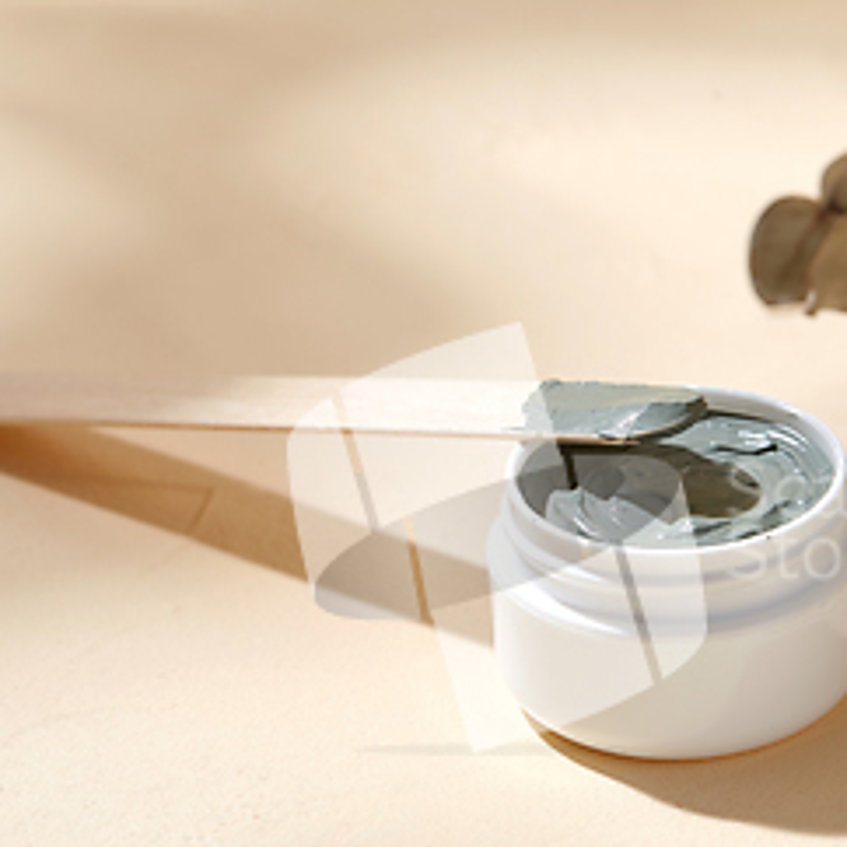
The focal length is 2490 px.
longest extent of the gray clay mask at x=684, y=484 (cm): 4.4
